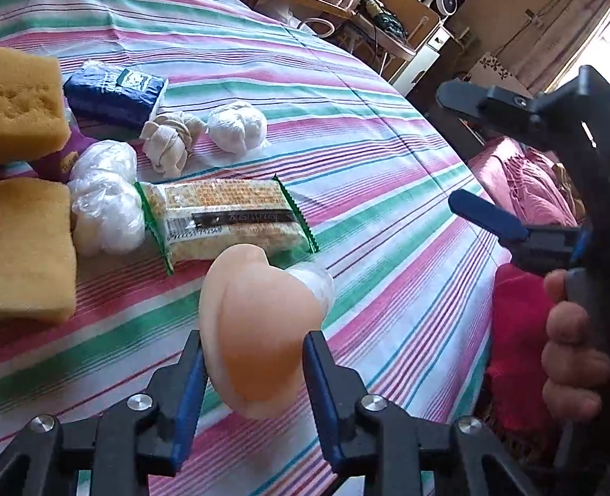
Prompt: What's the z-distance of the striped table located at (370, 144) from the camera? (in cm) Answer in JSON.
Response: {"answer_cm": 39.2}

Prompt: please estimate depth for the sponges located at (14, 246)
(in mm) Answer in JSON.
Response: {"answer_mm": 97}

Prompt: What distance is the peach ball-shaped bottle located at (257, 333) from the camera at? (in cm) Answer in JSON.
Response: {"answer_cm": 11.8}

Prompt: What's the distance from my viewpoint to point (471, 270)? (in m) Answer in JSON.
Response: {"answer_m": 0.358}

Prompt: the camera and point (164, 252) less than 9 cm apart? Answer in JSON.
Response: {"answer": false}

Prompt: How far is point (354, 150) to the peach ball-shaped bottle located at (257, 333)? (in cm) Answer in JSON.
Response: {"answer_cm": 29.0}

